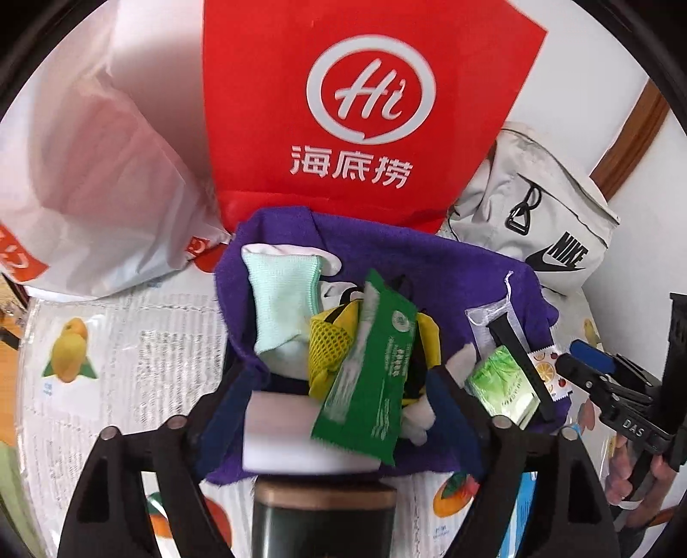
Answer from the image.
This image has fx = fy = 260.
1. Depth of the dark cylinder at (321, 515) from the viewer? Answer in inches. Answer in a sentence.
In camera coordinates, the dark cylinder at (321, 515) has a depth of 4.0 in.
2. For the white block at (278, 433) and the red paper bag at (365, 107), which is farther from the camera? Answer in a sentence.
Looking at the white block at (278, 433) and the red paper bag at (365, 107), the one further back is the red paper bag.
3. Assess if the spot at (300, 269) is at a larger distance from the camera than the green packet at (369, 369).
yep
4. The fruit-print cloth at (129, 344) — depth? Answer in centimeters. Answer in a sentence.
The fruit-print cloth at (129, 344) sits 17.1 cm from the camera.
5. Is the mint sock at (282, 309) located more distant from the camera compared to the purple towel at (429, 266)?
nope
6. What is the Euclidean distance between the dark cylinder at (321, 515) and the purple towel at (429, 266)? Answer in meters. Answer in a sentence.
From the dark cylinder at (321, 515) to the purple towel at (429, 266) it is 0.243 m.
